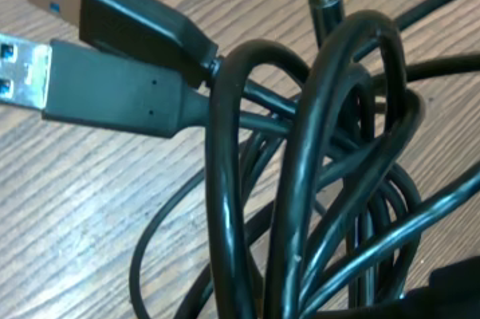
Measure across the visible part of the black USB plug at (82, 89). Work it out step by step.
Physical size ≈ 1.5 cm
Edges: (76, 124), (89, 49)
Size in pixels = √((89 - 76)² + (124 - 49)²) = 76 px
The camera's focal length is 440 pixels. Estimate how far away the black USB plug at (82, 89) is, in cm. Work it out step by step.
Depth = focal length · physical size / size in pixels = 440 · 1.5 / 76 = 8.7 cm
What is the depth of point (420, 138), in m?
0.339
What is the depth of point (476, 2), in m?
0.396
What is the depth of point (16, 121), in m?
0.264
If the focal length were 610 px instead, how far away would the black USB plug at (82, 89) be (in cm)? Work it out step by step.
Depth = focal length · physical size / size in pixels = 610 · 1.5 / 76 = 12.0 cm
